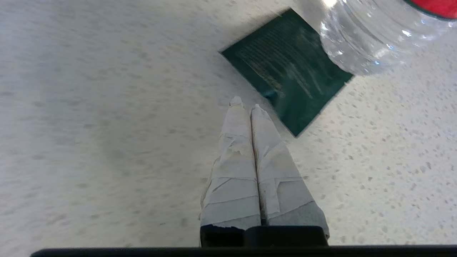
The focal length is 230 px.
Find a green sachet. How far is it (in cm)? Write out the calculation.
Position in the image: (278, 57)
Edges: (257, 29), (324, 105)
Apparent span = sqrt((324 - 257)**2 + (105 - 29)**2) = 101 px
Real span ~ 7.3 cm
Distance from the camera = focal length * real span / apparent span = 230 * 7.3 / 101 = 16.6 cm
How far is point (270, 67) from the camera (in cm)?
15.8
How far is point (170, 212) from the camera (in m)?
0.125
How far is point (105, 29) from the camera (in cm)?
14.9
